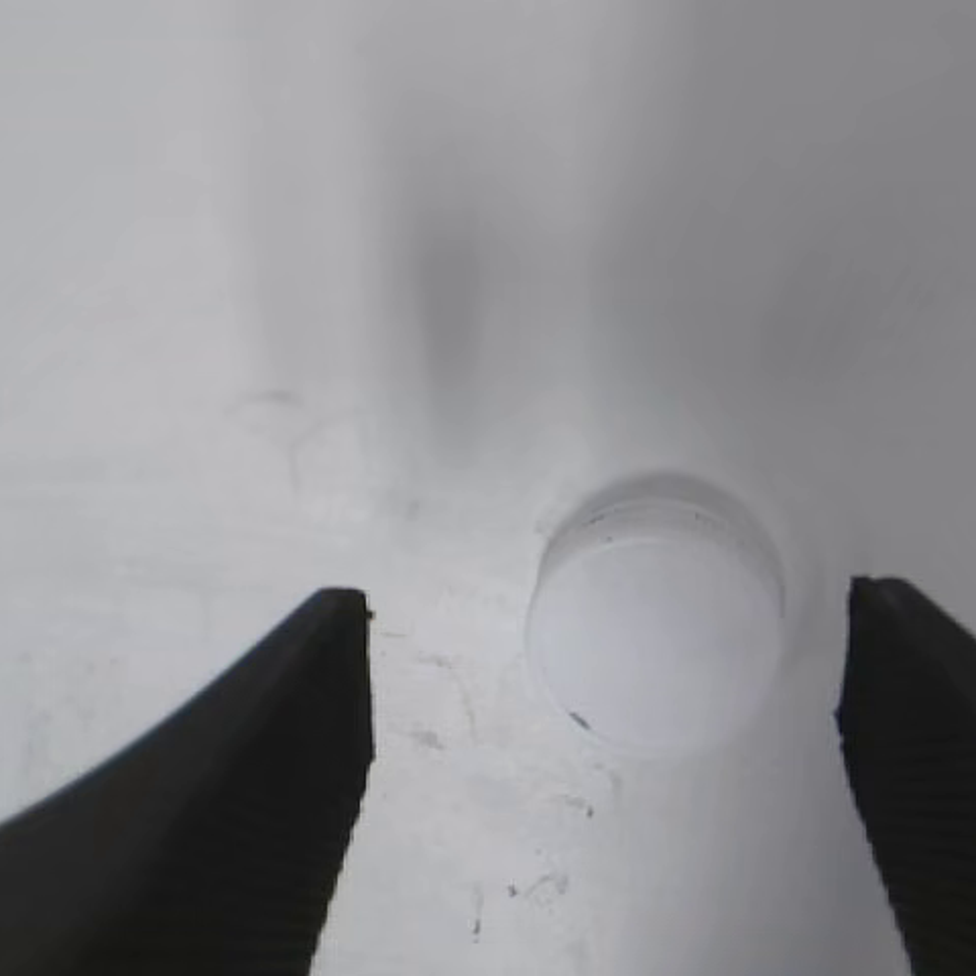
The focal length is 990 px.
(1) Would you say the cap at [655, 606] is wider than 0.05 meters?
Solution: no
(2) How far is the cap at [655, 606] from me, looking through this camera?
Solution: 156 millimeters
